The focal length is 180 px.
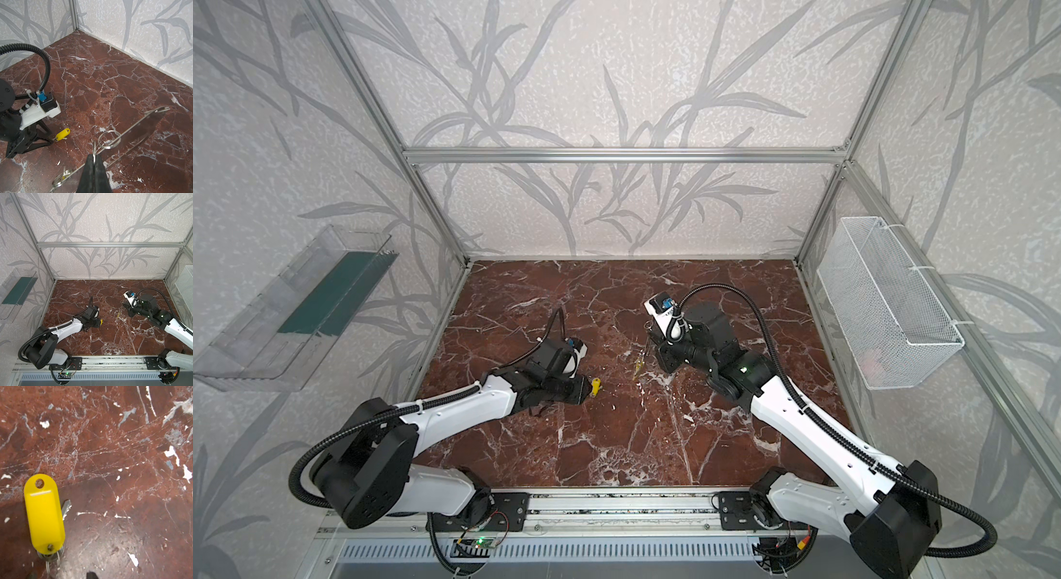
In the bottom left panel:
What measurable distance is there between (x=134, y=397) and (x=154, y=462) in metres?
0.052

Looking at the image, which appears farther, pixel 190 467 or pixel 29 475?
pixel 190 467

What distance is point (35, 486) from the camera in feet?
0.360

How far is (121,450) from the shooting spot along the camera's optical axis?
144 millimetres

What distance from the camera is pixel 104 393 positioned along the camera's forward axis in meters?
0.140

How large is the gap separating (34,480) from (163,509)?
10.8cm

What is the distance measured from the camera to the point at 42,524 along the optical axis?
10.8 centimetres

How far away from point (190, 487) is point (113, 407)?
94mm

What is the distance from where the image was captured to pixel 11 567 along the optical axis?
0.338 ft

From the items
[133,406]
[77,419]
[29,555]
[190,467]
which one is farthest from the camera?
[190,467]

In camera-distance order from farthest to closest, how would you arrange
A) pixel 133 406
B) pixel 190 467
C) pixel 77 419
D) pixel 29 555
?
pixel 190 467, pixel 133 406, pixel 77 419, pixel 29 555

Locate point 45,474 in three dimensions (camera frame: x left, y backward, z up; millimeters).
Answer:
(35, -116, 5)

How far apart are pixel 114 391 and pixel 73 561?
12.3 cm

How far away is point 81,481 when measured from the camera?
12.7 cm

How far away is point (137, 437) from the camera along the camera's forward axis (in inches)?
5.93

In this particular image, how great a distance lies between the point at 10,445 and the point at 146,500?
0.360 ft

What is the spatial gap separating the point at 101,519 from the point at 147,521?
0.132 feet

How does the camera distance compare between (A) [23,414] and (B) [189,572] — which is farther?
(B) [189,572]

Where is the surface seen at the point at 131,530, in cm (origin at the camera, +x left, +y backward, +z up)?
(-2.5, -14.3, -3.5)

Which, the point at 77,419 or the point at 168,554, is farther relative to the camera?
the point at 168,554

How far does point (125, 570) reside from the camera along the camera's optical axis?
13.9 cm

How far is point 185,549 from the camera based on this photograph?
0.544 ft

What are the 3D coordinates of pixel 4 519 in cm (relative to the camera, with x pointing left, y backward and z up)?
(5.8, -10.3, -2.2)
